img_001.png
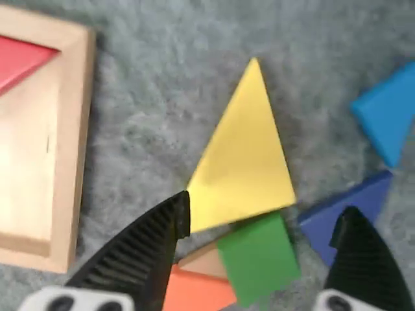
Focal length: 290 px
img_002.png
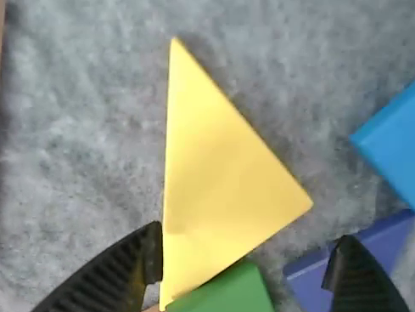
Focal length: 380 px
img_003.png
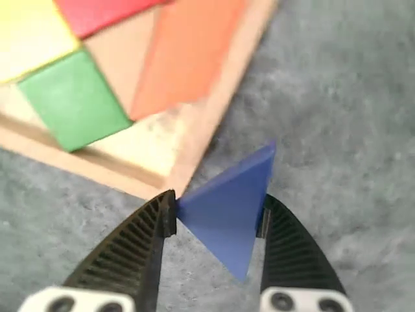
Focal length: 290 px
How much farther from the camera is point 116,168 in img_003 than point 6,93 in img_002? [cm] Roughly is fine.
3 centimetres
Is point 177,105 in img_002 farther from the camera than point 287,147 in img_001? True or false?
false
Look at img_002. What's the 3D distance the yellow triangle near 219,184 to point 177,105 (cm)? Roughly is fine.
about 3 centimetres
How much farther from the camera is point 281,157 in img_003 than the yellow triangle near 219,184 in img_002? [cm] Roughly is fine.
2 centimetres
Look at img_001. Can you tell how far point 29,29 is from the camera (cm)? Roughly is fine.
about 11 centimetres
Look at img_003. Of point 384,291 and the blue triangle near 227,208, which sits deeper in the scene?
point 384,291
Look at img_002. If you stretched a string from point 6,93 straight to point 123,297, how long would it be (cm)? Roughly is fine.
about 7 centimetres
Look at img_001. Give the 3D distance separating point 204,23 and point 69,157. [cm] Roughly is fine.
about 8 centimetres
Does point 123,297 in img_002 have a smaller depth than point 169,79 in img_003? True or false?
true
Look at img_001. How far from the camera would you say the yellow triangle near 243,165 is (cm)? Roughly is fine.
about 13 centimetres
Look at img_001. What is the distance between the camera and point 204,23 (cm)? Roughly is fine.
about 12 centimetres
